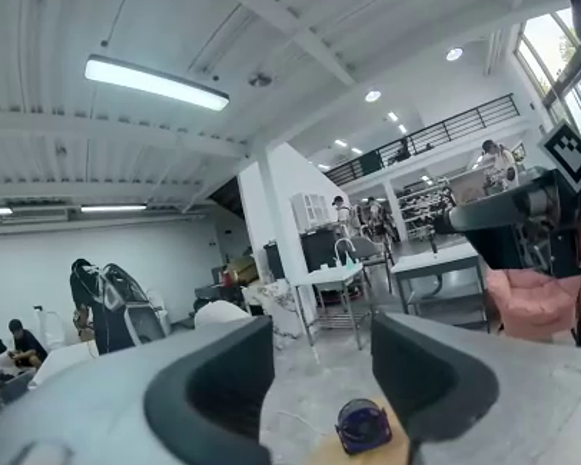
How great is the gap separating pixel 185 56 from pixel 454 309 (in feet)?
10.639

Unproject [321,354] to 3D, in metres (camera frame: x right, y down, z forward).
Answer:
(0.297, 1.289, 2.133)

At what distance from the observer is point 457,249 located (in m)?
1.494

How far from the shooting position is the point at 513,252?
171 mm

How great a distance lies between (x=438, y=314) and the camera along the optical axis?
67.32 inches

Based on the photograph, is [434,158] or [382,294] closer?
[382,294]

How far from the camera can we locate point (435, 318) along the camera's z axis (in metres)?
1.662

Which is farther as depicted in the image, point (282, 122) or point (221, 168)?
point (221, 168)

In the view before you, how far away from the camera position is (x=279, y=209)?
9.146 feet

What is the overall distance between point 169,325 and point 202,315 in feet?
9.359

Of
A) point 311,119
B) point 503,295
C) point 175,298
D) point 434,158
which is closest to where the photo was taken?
point 503,295

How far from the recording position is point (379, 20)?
1.261 meters

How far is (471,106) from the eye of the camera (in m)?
4.685

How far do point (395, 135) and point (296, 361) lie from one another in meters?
7.344

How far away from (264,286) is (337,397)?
143.7cm

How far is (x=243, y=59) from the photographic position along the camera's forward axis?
5.112 feet

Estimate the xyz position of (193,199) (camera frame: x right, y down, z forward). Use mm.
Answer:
(-1997, -648, 4288)

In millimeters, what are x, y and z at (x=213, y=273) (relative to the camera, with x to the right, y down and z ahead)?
(-1563, 856, 4360)

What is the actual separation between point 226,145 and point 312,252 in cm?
191.5

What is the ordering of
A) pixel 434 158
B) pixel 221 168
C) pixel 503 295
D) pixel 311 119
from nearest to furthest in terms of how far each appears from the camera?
pixel 503 295, pixel 311 119, pixel 221 168, pixel 434 158

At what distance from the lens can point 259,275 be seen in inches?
137.57

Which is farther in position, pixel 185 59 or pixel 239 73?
pixel 239 73

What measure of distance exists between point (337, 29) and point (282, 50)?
0.518 m
